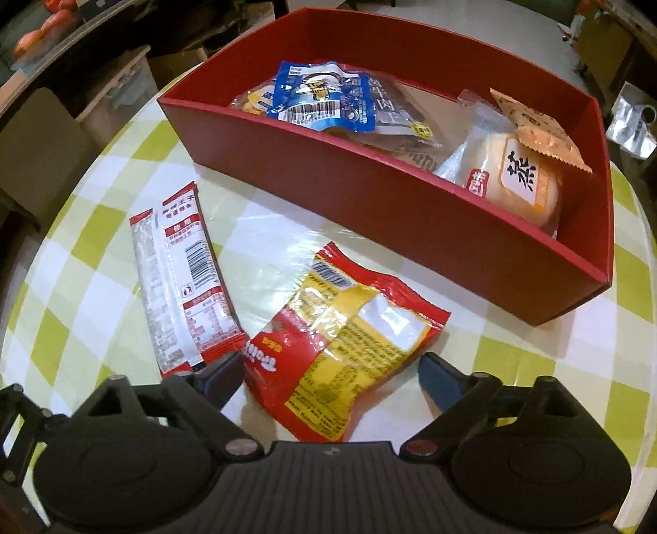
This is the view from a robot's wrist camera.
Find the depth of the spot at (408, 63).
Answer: 8.6 in or so.
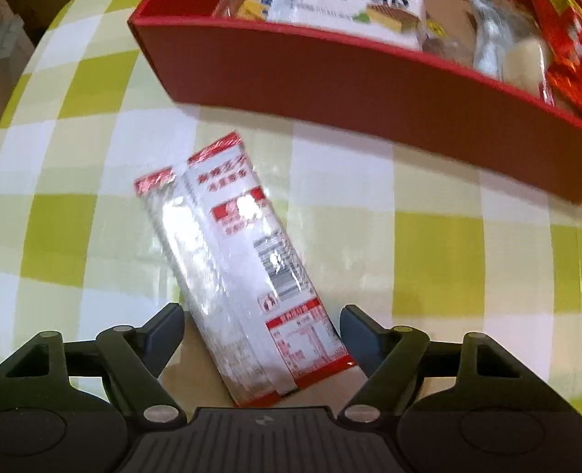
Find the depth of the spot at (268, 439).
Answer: 2.1 in or so.
